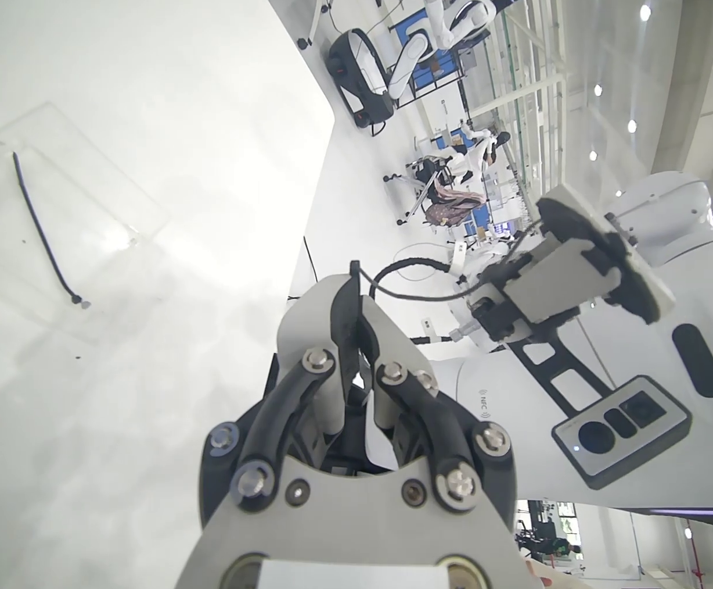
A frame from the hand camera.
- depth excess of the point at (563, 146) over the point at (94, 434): 464.2 centimeters
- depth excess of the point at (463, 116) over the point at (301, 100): 391.8 centimeters
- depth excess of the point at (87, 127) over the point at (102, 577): 4.6 centimeters
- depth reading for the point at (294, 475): 6.2 centimeters
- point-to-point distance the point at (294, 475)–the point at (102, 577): 21.7 centimeters
